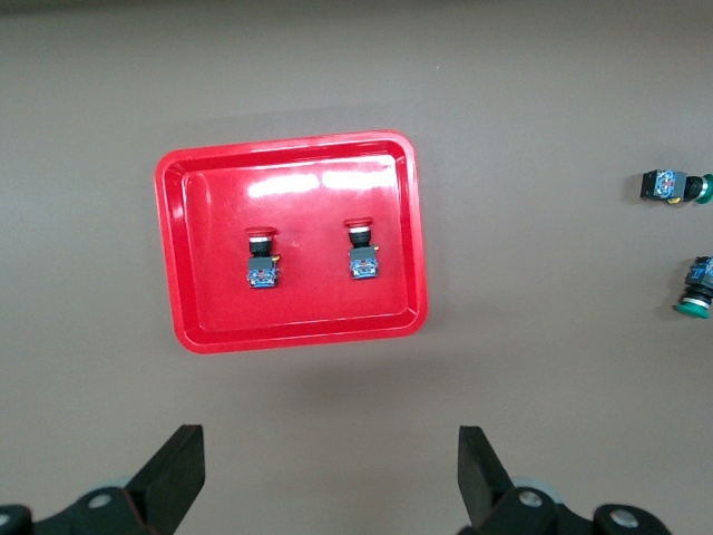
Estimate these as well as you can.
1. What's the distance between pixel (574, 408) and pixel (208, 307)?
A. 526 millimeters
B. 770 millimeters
A
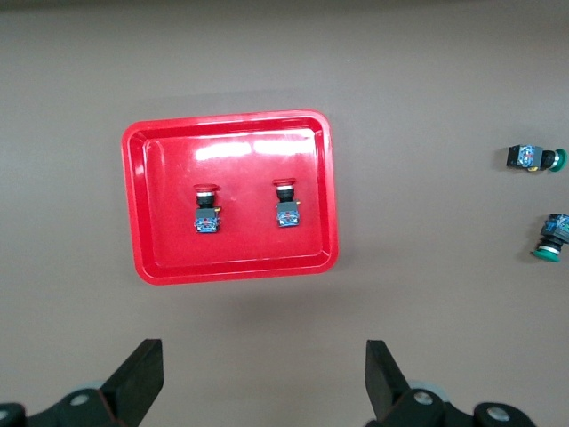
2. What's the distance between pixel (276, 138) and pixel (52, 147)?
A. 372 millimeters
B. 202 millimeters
A
